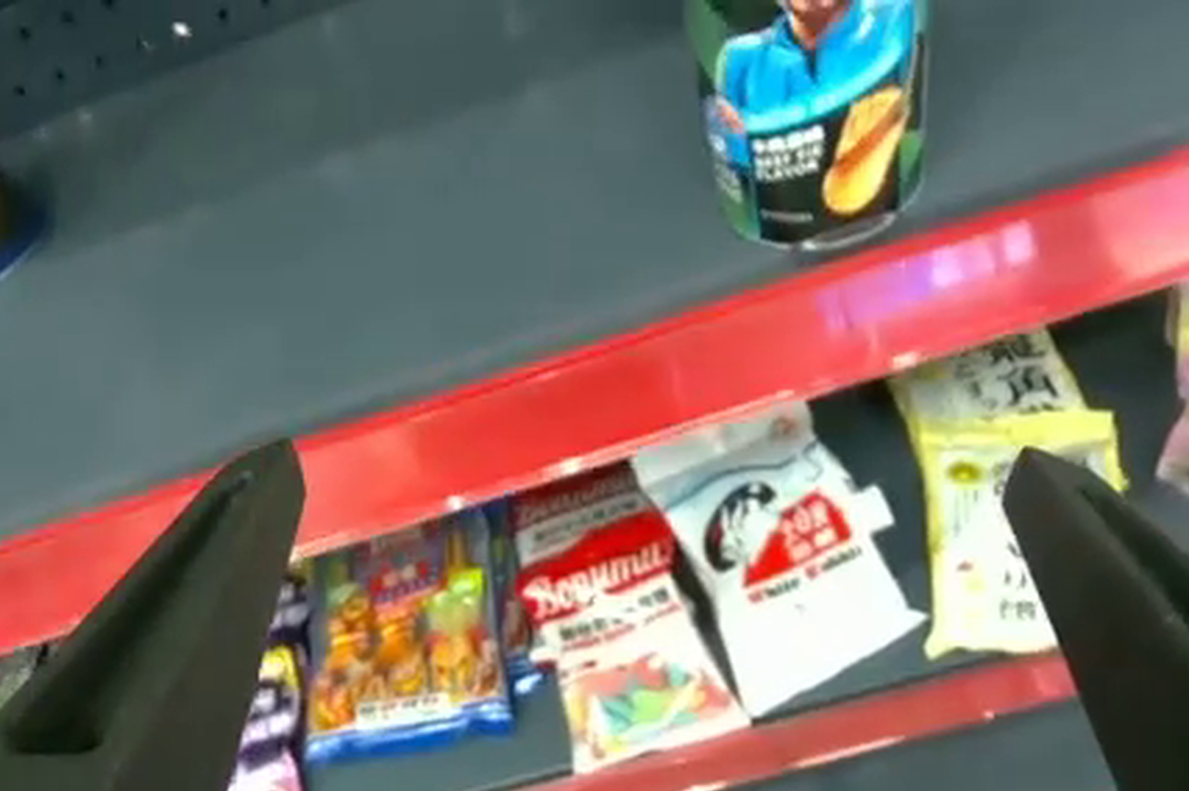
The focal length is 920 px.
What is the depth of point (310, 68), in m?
0.45
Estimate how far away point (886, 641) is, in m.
0.63
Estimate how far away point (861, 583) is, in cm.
63.7
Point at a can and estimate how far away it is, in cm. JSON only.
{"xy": [811, 65], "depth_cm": 23.5}
